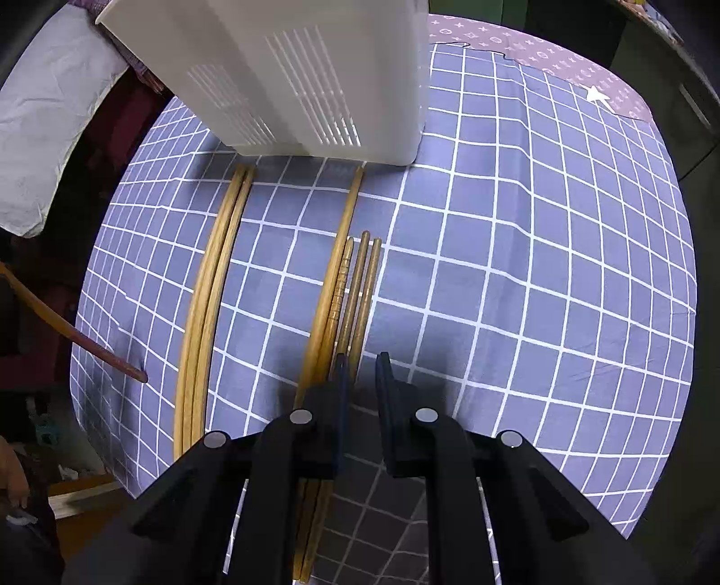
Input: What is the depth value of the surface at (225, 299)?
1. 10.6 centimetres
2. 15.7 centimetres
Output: 2. 15.7 centimetres
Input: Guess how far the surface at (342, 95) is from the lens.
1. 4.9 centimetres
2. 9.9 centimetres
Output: 2. 9.9 centimetres
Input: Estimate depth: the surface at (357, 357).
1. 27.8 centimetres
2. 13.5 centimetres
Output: 2. 13.5 centimetres
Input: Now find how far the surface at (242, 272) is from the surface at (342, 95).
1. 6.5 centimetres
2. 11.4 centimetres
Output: 2. 11.4 centimetres
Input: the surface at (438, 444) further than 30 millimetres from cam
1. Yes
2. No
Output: 1. Yes
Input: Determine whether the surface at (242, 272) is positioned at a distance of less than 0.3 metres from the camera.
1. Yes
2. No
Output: 1. Yes
